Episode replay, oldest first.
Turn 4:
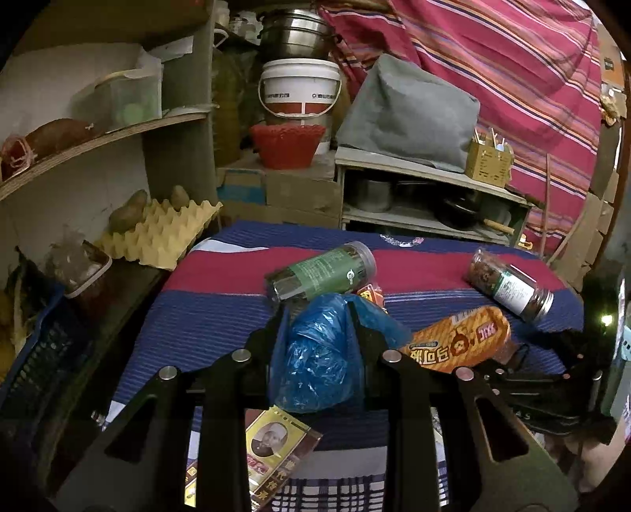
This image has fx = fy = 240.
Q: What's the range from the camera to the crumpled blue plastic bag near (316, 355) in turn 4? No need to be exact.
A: 110 millimeters.
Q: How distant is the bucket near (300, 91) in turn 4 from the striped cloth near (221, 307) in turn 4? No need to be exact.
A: 749 millimeters.
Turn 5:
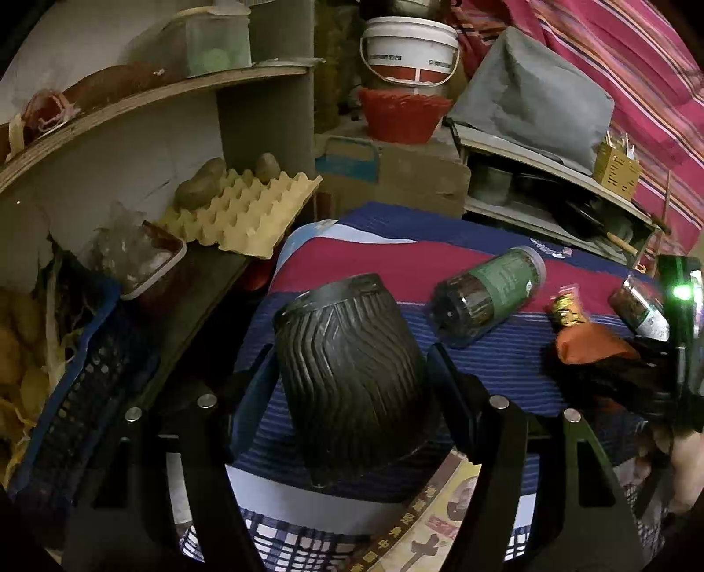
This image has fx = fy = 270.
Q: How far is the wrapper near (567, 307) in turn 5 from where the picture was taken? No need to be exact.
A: 206 millimeters.
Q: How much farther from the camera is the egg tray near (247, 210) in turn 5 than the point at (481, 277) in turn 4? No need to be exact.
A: 185 millimeters.
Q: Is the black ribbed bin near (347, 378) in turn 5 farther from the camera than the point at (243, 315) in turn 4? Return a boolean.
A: False
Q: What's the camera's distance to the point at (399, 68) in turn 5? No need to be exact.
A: 590 millimeters.
